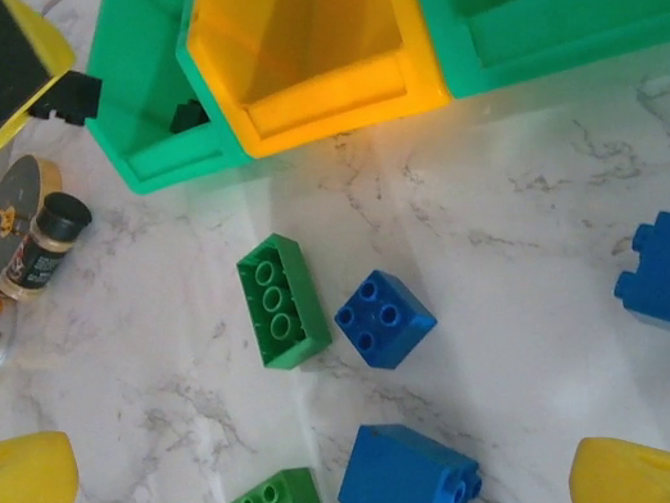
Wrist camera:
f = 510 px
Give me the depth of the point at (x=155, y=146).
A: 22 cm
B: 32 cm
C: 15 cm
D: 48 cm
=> B
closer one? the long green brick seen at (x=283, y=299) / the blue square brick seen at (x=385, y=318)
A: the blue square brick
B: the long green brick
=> A
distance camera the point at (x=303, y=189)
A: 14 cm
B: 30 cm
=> B
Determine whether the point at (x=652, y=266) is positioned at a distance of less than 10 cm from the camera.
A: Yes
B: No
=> B
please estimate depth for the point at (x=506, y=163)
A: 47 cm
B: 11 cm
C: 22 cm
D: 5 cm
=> C
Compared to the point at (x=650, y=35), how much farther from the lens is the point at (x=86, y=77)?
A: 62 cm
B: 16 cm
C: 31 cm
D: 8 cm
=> D
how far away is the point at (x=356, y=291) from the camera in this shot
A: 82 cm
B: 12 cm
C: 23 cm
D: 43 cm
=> C
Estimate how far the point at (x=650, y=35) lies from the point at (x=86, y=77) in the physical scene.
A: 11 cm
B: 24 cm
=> B
